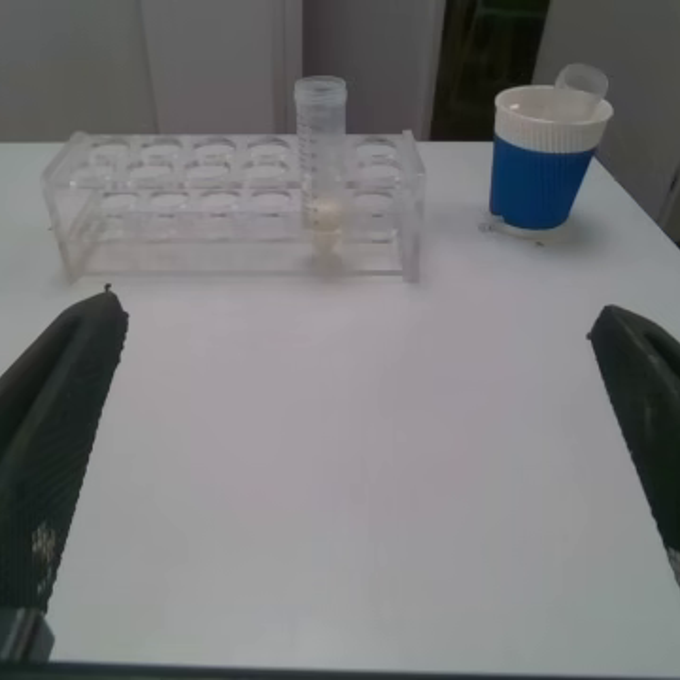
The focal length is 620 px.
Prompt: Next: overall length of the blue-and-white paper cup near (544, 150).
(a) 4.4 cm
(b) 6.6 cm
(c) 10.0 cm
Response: c

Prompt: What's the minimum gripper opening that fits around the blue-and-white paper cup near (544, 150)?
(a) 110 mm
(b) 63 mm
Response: b

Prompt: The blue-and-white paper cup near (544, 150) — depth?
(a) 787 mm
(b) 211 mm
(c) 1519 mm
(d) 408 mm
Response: d

